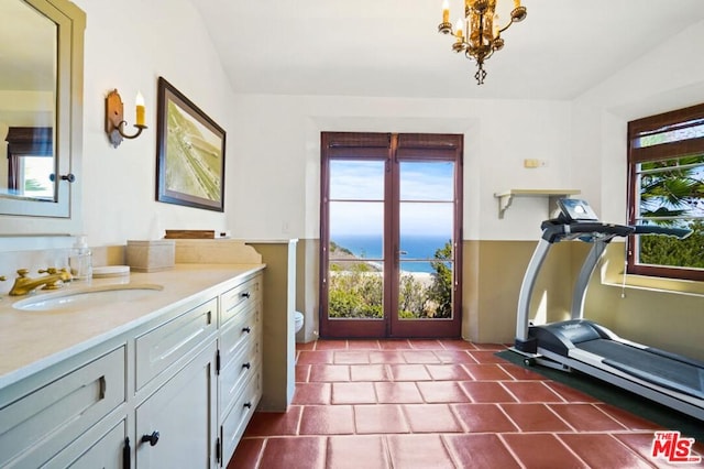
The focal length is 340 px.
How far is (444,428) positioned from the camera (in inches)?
79.6

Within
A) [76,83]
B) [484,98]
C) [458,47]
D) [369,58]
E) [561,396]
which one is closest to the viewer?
[76,83]

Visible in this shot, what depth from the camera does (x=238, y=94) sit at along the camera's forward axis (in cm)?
354

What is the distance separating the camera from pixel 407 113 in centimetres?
360

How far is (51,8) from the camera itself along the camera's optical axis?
4.02 ft

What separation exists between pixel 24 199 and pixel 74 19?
73cm

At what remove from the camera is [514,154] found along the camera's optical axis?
3.63 m

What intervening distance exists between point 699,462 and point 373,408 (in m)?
1.69

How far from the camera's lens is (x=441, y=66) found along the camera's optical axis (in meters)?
3.15

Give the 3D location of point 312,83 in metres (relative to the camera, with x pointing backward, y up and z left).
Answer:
(-3.39, 1.49, 0.39)

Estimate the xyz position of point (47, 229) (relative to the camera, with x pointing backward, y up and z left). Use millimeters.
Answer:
(-1236, 18, 1093)

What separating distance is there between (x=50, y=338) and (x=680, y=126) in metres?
4.28

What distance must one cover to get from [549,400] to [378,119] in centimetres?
286

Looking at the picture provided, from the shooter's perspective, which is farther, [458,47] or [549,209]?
[549,209]

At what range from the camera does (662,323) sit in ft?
9.29

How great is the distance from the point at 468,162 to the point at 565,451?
8.97 feet

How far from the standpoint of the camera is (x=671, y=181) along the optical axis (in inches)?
119

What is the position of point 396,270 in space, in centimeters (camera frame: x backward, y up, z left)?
(-378, -39, -49)

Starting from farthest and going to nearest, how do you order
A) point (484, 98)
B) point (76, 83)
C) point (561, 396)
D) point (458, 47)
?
1. point (484, 98)
2. point (561, 396)
3. point (458, 47)
4. point (76, 83)

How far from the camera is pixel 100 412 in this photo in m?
0.74

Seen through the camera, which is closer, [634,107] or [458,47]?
[458,47]

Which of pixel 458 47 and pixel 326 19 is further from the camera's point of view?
pixel 326 19

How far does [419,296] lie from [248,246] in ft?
7.56
